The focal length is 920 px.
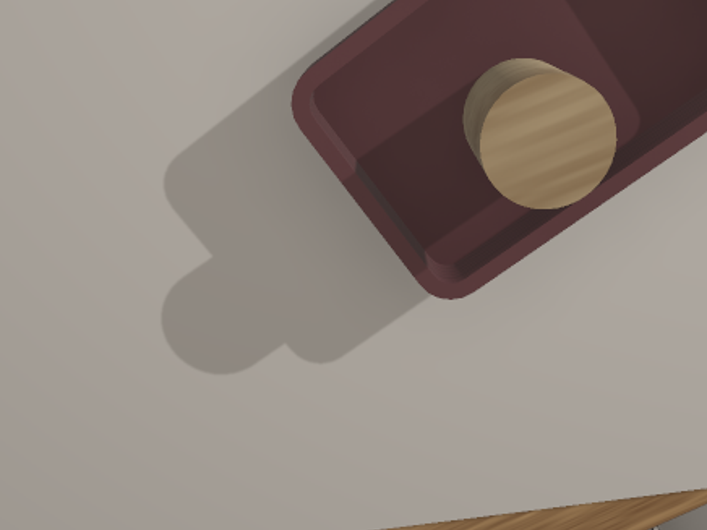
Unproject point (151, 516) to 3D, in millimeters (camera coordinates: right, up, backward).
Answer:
(-86, -107, -390)

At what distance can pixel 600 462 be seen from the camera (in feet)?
1.241

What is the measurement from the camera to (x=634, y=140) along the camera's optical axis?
0.334 meters

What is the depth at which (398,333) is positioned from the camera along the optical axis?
1.192 feet

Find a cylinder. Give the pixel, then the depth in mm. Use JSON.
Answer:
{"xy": [539, 133], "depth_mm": 281}

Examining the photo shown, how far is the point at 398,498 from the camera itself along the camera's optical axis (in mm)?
385

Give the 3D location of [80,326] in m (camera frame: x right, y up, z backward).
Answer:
(-0.108, -0.024, -0.365)

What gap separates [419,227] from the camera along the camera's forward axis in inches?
13.67

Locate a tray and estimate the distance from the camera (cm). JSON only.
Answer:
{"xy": [573, 7], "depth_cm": 32.3}

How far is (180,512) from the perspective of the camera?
389 mm

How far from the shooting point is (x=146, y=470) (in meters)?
0.383

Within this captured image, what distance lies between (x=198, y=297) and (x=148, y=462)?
77 mm

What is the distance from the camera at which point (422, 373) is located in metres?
0.368

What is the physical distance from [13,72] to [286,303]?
130mm

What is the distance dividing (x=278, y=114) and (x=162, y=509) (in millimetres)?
175
